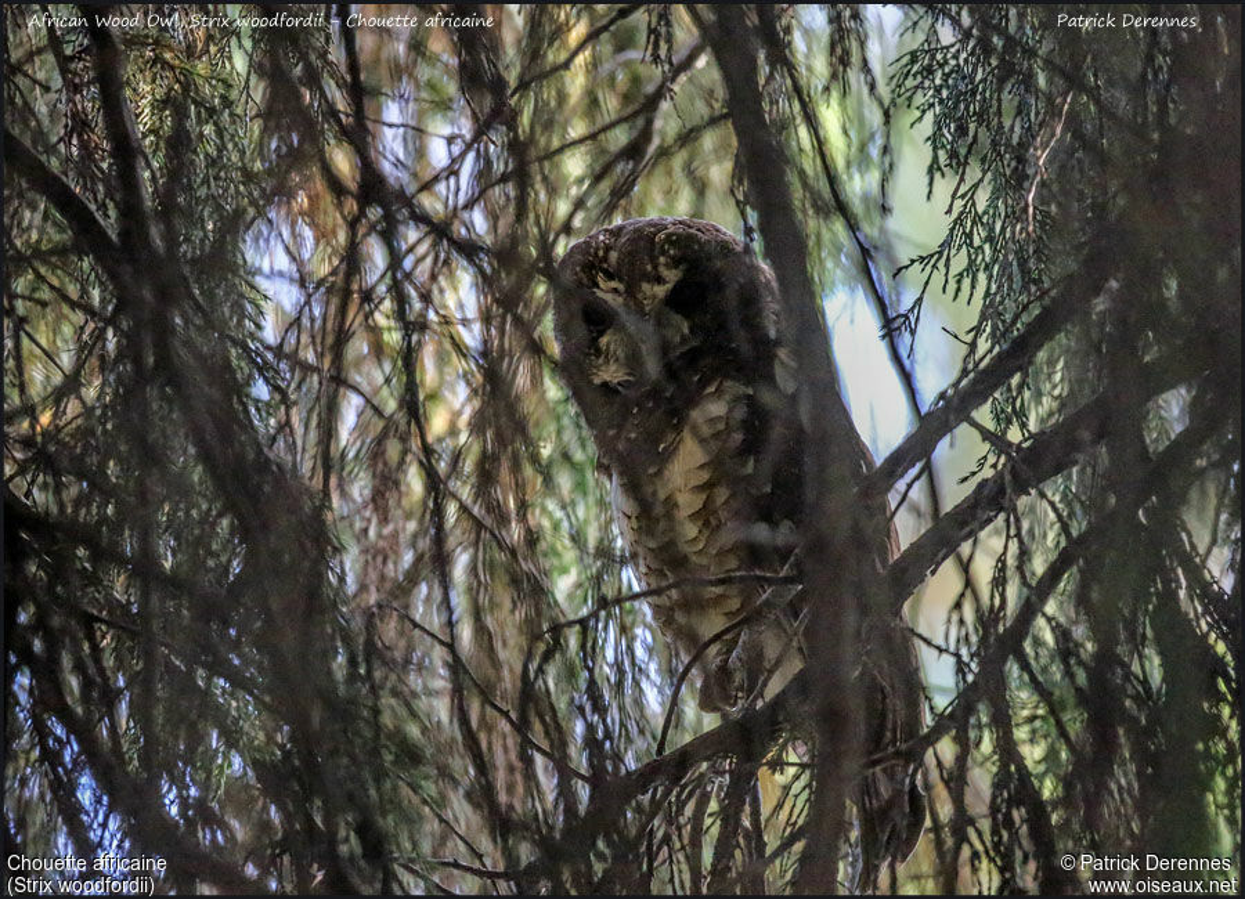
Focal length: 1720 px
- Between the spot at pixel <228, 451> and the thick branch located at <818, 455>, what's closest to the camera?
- The thick branch located at <818, 455>.
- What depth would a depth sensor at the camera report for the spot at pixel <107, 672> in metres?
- 0.958 m.
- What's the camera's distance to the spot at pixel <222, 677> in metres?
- 0.902 m.
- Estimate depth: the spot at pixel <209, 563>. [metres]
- 0.952 m.
